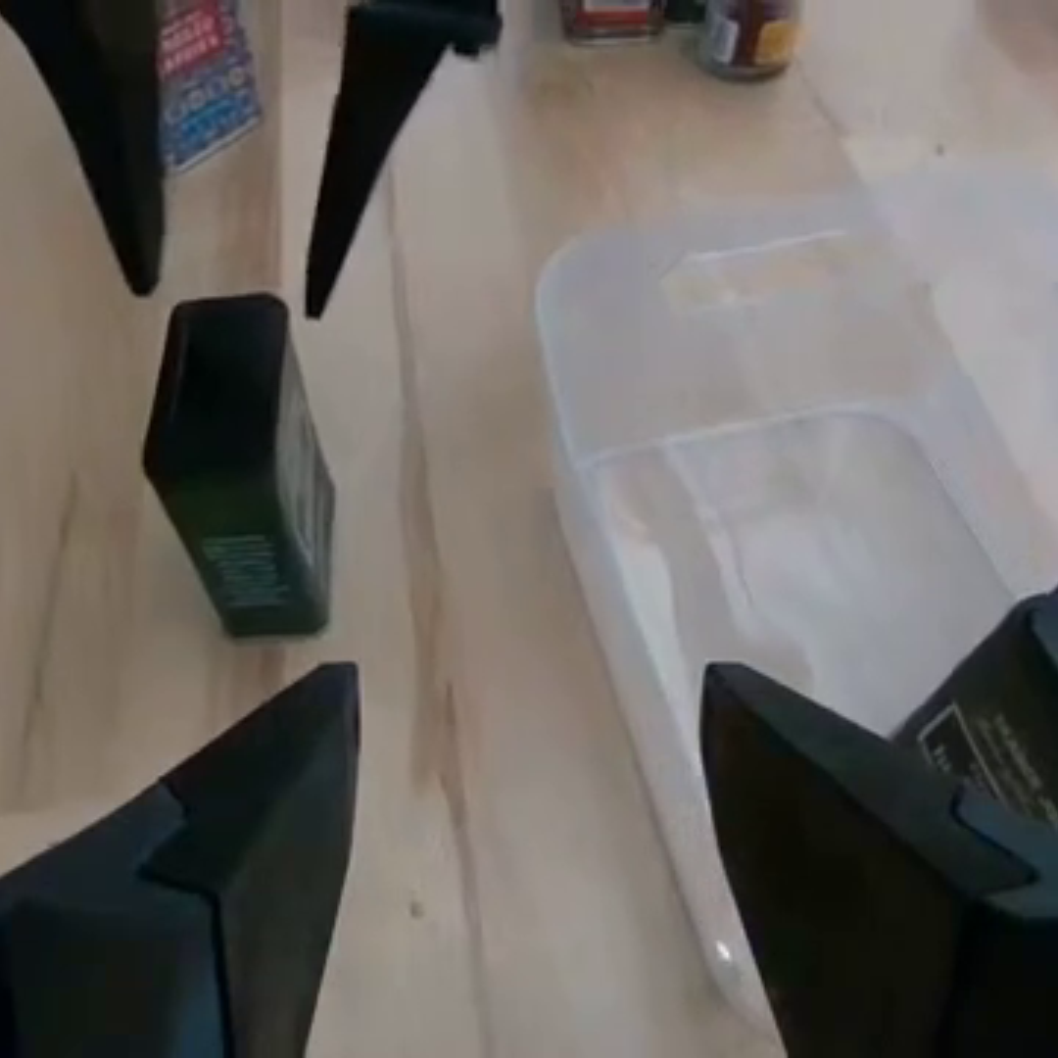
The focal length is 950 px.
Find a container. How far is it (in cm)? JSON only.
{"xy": [236, 474], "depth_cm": 22.2}
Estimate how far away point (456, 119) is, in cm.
42.2
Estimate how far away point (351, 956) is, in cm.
23.0
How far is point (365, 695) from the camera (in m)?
0.269
